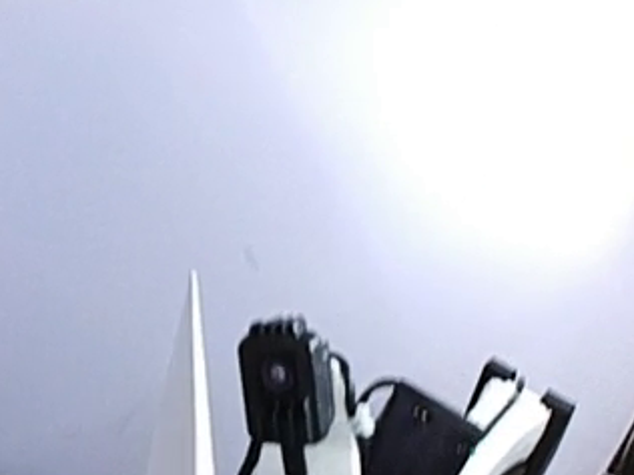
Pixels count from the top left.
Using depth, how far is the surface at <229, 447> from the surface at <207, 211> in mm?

275

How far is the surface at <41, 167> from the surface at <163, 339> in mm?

256

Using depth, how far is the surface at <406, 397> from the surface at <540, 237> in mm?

465

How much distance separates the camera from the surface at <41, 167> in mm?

779

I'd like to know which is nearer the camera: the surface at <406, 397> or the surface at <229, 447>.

surface at <406, 397>

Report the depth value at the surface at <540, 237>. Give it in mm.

760

